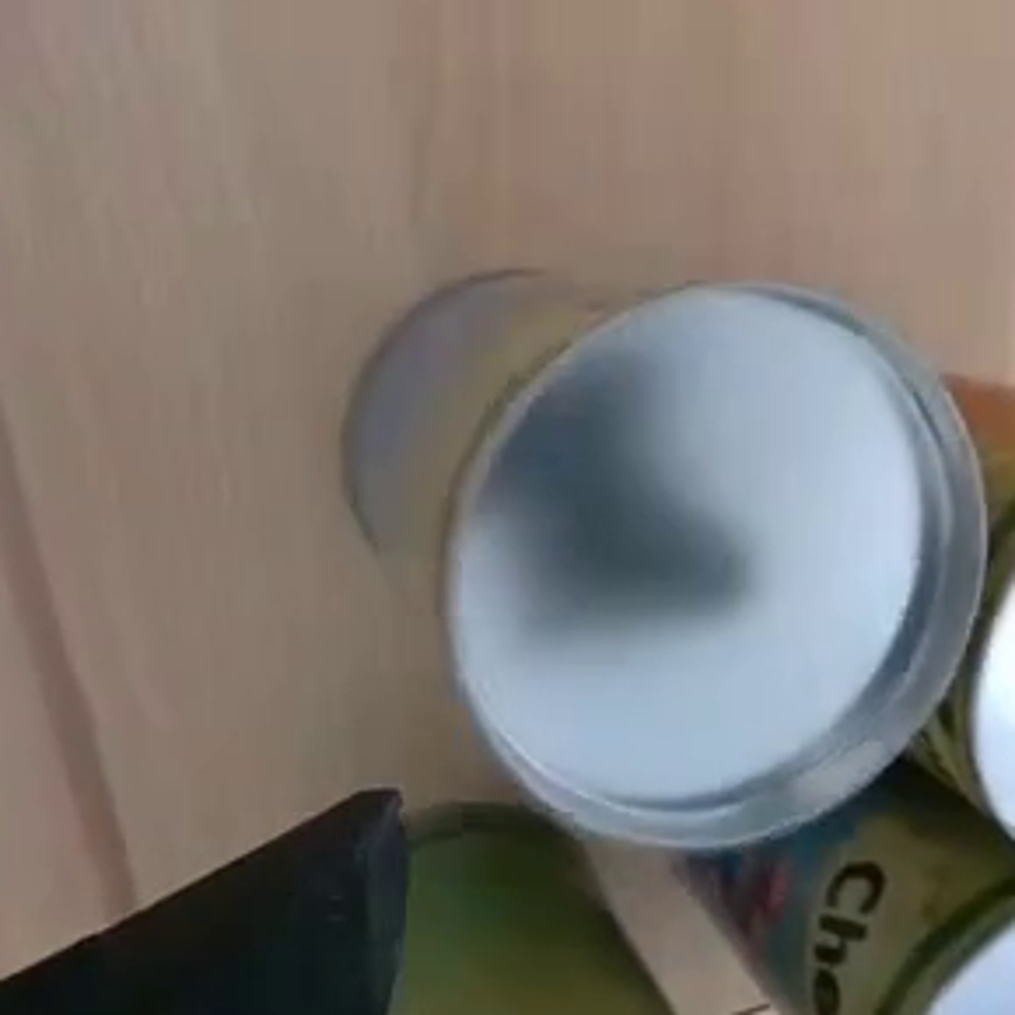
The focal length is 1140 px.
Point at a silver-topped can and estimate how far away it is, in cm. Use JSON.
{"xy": [666, 484], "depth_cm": 14.5}
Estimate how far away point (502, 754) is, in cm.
14.9
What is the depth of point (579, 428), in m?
0.14
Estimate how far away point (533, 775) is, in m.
0.15
